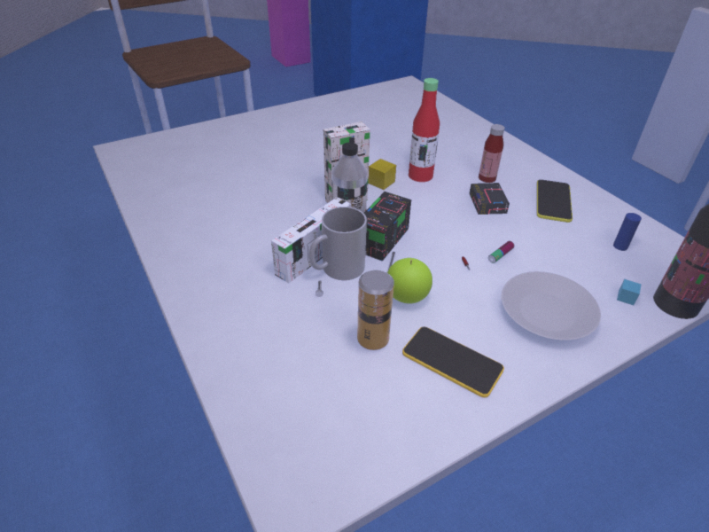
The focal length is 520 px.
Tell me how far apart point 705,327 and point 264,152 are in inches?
59.80

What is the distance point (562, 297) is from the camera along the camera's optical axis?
943mm

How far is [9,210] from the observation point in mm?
2166

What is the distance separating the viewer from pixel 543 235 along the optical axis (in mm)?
1089

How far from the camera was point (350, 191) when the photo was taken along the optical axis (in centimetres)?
101.8

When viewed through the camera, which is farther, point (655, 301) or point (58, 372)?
point (58, 372)

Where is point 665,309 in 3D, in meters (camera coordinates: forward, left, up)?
(0.922, -0.547, -0.076)

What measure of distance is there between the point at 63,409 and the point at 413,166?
3.819ft

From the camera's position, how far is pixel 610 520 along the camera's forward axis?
1250mm

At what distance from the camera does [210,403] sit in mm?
771

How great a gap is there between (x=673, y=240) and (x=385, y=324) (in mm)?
681

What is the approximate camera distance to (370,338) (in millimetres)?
827

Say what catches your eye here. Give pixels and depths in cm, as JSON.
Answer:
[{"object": "box", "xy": [488, 199], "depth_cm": 113.6}, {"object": "can", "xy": [374, 309], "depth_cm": 78.5}, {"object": "phone", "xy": [454, 361], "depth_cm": 82.6}]

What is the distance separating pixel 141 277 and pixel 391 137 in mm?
1050

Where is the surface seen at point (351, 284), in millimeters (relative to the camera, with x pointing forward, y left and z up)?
(969, 6, -34)

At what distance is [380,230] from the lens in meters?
0.974

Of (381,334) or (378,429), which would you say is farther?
(381,334)

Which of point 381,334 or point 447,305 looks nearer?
point 381,334
